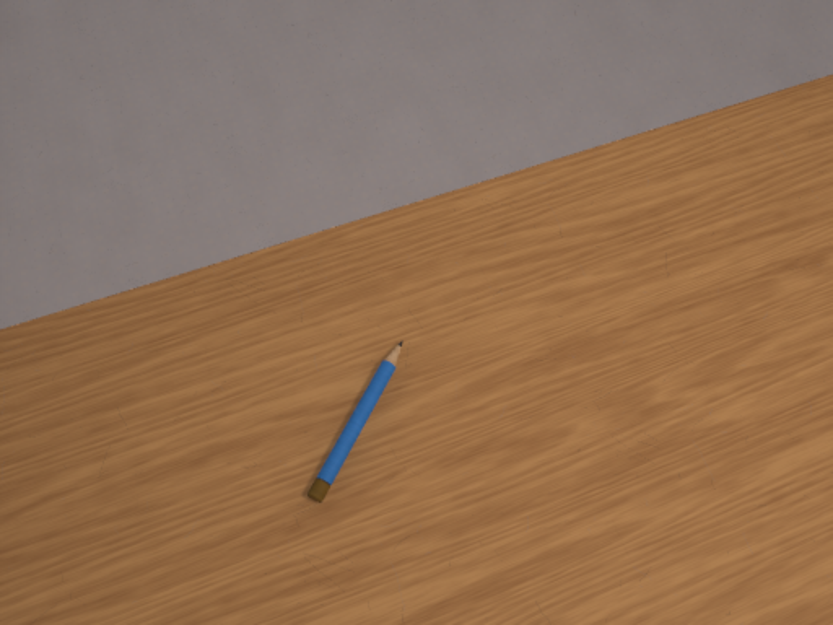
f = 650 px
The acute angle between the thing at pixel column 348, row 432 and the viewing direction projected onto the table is 27 deg.
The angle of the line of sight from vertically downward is 29 deg.
